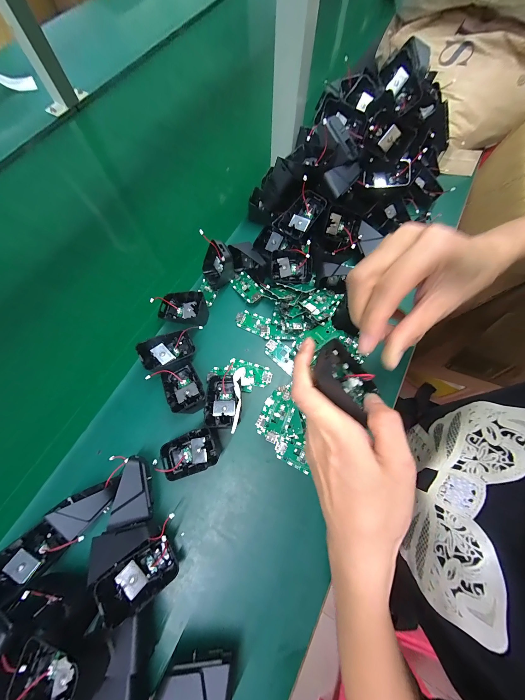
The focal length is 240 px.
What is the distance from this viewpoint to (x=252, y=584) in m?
0.262

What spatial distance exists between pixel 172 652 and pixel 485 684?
0.891 feet

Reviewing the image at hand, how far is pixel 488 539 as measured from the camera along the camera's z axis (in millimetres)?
174

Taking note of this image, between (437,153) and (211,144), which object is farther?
(211,144)

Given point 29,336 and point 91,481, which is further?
point 29,336

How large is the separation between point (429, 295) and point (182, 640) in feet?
1.299

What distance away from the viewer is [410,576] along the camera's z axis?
0.685 feet

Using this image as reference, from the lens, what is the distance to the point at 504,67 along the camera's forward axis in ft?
1.411

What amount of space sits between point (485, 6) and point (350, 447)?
776mm

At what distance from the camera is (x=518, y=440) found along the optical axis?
0.186m

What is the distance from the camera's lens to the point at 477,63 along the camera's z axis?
437mm

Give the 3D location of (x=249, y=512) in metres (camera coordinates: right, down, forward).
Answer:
(-0.016, 0.194, 0.290)

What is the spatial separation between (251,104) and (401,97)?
56.4 cm

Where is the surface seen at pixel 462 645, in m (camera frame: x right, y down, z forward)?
(0.135, 0.199, 0.164)

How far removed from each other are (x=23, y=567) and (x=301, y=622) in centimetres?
29.4

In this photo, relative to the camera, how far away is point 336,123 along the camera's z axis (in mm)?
343

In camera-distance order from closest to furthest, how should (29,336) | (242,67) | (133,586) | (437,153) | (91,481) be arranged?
(133,586), (91,481), (29,336), (437,153), (242,67)

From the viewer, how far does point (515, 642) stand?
13.7 centimetres

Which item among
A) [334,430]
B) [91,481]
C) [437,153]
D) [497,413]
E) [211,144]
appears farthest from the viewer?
[211,144]

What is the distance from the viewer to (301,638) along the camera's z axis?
24.1 cm

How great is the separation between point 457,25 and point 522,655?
0.871 meters

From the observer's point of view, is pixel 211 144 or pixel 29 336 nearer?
pixel 29 336

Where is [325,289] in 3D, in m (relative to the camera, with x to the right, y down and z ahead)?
(0.096, -0.093, 0.374)
